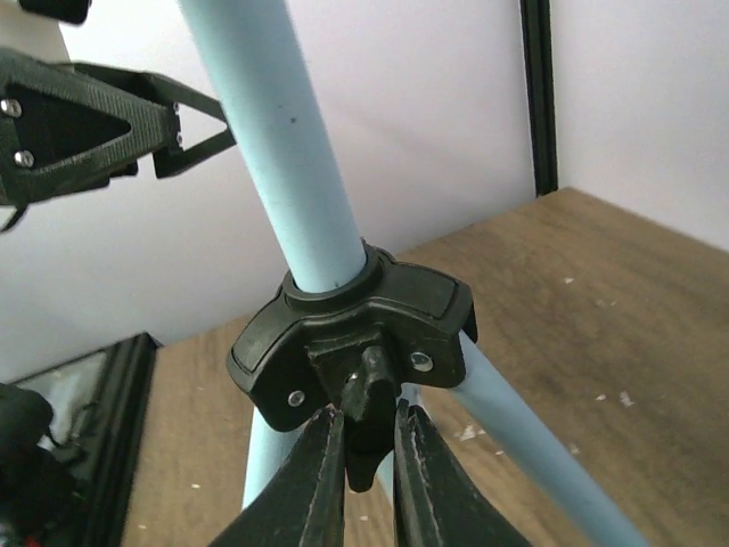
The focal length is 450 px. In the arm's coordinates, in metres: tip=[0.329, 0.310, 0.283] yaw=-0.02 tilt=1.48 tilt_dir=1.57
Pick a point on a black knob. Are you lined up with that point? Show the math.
Black knob: pixel (367, 385)
Where the gripper would land if lowered vertically: (369, 433)
Gap right in the image ≈ 0.002 m
Gap up in the image ≈ 0.005 m
Image right, in the arm's axes = (cos(yaw), sin(yaw)) = (cos(-0.02), sin(-0.02)) = (1.000, -0.020)
Image up, in the arm's axes = (-sin(yaw), cos(yaw)) = (0.020, 1.000)
Move = gap right · image right + gap up · image up = 0.002 · (1.000, -0.020) + 0.005 · (0.020, 1.000) = (0.002, 0.005) m
Goal = tip + move = (0.329, 0.310) + (0.002, 0.005) = (0.331, 0.315) m
Length of the move = √(0.002² + 0.005²) = 0.005 m
Lined up (within 0.02 m)? 0.005 < 0.02, so yes
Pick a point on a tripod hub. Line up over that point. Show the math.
Tripod hub: pixel (342, 332)
Where the gripper would land if lowered vertically: (369, 433)
Gap right in the image ≈ -0.003 m
Gap up in the image ≈ 0.018 m
Image right, in the arm's axes = (cos(yaw), sin(yaw)) = (cos(-0.02), sin(-0.02)) = (1.000, -0.020)
Image up, in the arm's axes = (-sin(yaw), cos(yaw)) = (0.020, 1.000)
Move = gap right · image right + gap up · image up = -0.003 · (1.000, -0.020) + 0.018 · (0.020, 1.000) = (-0.003, 0.018) m
Goal = tip + move = (0.329, 0.310) + (-0.003, 0.018) = (0.326, 0.328) m
Length of the move = √((-0.003)² + 0.018²) = 0.018 m
Lined up before moving (within 0.02 m)? 0.018 < 0.02, so yes
